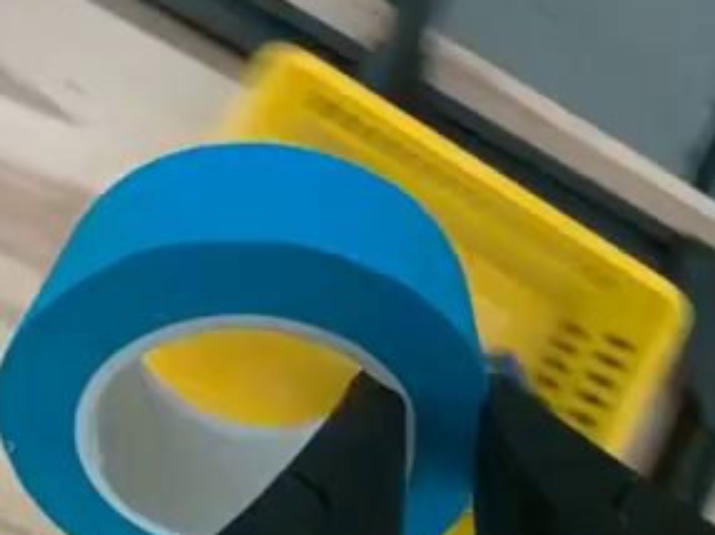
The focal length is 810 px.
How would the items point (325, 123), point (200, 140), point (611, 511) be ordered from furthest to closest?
point (200, 140), point (325, 123), point (611, 511)

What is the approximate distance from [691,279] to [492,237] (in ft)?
0.258

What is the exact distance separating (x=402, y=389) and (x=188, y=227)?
3.2cm

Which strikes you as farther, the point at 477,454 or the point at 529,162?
the point at 529,162

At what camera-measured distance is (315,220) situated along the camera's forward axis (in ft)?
0.305

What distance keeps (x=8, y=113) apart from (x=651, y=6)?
1208 mm

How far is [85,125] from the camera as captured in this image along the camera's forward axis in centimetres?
27.0

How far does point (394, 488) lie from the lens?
73 millimetres

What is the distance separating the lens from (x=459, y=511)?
0.339ft

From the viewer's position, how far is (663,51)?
1.268 meters

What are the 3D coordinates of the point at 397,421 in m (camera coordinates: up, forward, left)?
(-0.017, 0.089, -0.004)

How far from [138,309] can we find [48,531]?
0.688 ft

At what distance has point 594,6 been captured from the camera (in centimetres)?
124.3

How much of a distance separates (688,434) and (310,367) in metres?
0.147

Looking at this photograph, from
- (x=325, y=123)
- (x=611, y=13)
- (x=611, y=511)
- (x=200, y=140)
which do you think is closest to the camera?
(x=611, y=511)

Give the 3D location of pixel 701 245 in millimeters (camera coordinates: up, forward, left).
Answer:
(8, 297, -127)

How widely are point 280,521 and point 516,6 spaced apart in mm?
1246

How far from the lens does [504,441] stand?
0.273 ft

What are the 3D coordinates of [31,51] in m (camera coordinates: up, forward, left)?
(0.072, 0.267, 0.108)

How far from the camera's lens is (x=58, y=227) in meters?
0.269

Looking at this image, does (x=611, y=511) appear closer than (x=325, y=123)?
Yes

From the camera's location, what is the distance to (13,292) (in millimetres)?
265

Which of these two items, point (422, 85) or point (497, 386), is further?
point (422, 85)
